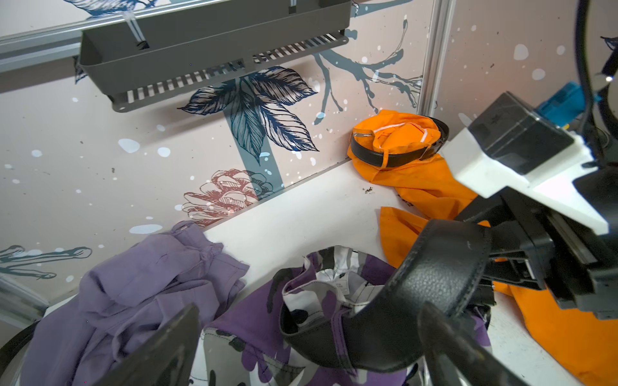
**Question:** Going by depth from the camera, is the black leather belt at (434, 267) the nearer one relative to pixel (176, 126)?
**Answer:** Yes.

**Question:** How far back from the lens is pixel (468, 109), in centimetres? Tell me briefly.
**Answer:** Relative to the camera, pixel (468, 109) sits at a depth of 66.3 centimetres.

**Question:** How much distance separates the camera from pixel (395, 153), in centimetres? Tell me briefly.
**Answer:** Pixel (395, 153) sits 53.1 centimetres from the camera.

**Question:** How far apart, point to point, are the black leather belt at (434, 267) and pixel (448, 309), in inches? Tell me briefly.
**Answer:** Going straight from the black leather belt at (434, 267) to pixel (448, 309) covers 0.8 inches.

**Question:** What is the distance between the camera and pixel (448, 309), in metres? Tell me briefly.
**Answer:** Relative to the camera, pixel (448, 309) sits at a depth of 0.121 metres.

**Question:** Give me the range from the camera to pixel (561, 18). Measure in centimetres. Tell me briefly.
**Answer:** The distance between the lens and pixel (561, 18) is 42.8 centimetres.

